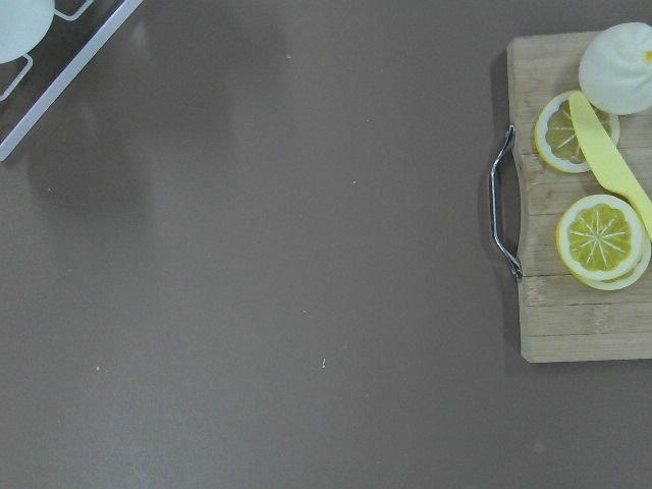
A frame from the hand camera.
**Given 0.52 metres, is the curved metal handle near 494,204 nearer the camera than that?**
yes

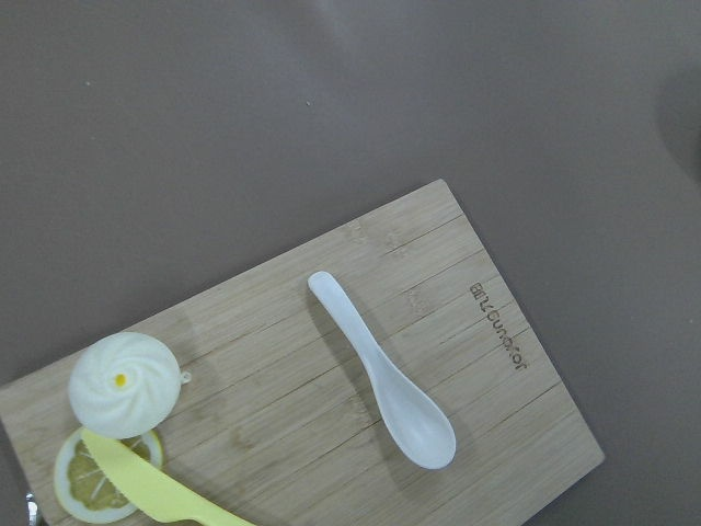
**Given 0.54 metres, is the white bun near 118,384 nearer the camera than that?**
yes

